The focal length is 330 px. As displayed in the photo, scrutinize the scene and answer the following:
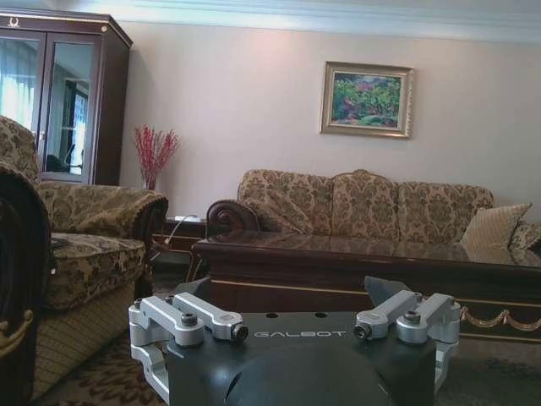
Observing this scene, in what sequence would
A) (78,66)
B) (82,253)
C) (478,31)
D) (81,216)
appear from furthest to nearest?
1. (478,31)
2. (78,66)
3. (81,216)
4. (82,253)

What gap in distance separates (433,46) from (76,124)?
313.1 centimetres

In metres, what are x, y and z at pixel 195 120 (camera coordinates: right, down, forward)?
(-0.686, -0.789, 2.990)

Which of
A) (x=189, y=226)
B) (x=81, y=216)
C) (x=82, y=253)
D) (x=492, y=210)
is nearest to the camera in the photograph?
(x=82, y=253)

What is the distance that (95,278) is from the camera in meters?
1.025

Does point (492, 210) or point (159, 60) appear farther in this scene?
point (159, 60)

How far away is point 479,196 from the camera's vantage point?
2616 mm

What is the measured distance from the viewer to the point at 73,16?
2.546m

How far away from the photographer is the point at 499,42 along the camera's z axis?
295.1cm

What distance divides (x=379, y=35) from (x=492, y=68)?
104.5cm

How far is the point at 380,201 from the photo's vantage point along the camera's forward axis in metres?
2.650

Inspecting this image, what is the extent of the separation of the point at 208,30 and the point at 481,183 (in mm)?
2804

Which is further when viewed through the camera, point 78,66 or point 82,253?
point 78,66

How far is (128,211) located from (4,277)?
692mm

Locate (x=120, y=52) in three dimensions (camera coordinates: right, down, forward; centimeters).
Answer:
(-129.6, -133.7, 282.3)

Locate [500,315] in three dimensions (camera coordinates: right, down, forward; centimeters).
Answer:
(60.7, 28.5, 87.9)

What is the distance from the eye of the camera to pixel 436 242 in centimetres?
253.9

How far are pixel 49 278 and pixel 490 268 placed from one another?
3.835 feet

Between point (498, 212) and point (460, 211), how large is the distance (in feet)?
1.073

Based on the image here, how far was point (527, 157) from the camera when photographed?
2.913 m

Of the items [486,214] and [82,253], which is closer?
[82,253]

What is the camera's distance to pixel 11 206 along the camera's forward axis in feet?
2.412

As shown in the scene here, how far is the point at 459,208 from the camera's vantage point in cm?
258.7
